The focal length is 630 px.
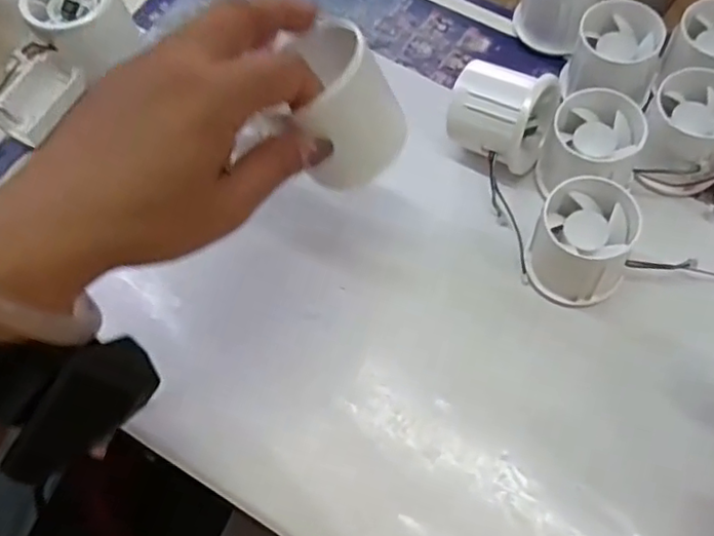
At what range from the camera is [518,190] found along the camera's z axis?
15.23 inches

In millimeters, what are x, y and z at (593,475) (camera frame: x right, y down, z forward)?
(132, 116, 328)

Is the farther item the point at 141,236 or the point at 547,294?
the point at 547,294

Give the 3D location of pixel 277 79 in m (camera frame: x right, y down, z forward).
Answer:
(-0.030, -0.073, 0.259)

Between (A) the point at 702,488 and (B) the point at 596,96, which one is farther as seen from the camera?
(B) the point at 596,96

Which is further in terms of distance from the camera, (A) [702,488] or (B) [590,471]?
(B) [590,471]

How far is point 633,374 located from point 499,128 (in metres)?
0.159

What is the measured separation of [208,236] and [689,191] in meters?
0.285

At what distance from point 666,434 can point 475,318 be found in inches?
4.95

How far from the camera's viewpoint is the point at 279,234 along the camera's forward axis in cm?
37.3

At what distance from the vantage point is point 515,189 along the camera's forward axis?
38.7 centimetres

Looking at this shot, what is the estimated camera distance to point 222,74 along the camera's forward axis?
9.63 inches

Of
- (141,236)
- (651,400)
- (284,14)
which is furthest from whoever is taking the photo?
(651,400)

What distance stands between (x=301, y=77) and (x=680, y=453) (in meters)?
0.265

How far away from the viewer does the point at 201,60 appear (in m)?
0.246

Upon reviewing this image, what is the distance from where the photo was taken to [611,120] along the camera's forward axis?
356 mm

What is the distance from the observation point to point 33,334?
248mm

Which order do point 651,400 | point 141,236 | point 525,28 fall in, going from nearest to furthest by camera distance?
point 141,236
point 651,400
point 525,28

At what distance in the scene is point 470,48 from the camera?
44.7 cm

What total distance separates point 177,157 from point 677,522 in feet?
0.950

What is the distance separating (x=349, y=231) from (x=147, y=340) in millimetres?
128

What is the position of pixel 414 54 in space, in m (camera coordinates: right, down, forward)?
(0.042, -0.147, 0.450)

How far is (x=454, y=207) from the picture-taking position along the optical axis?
0.388 metres
